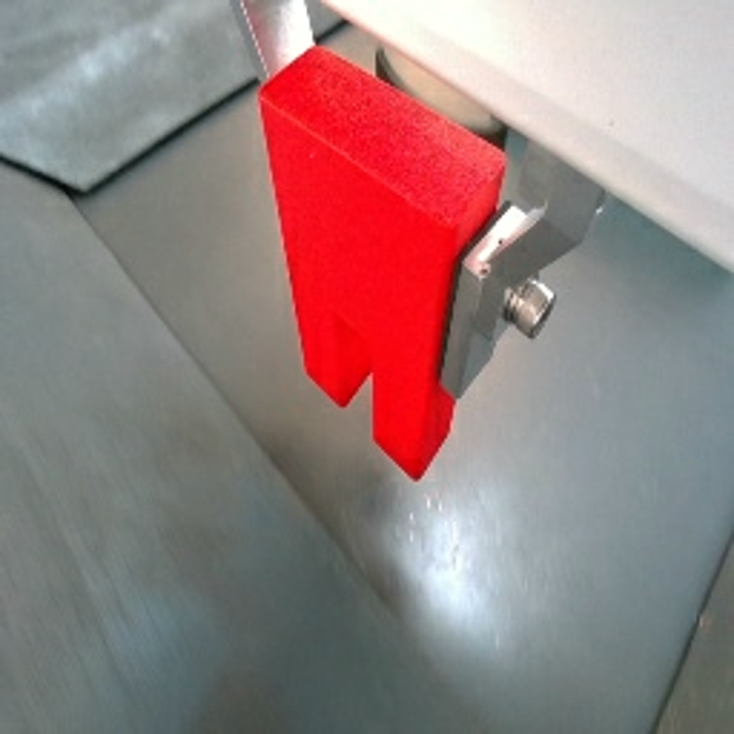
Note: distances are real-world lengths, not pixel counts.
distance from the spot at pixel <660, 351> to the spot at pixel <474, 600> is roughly 7.3 inches
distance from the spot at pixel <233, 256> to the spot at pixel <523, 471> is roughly 9.9 inches
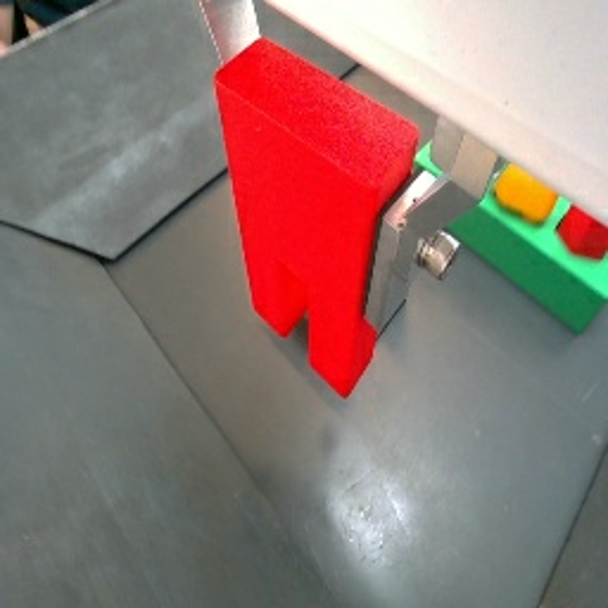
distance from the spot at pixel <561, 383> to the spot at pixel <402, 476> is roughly 7.1 inches
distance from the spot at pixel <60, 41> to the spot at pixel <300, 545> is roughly 20.1 inches
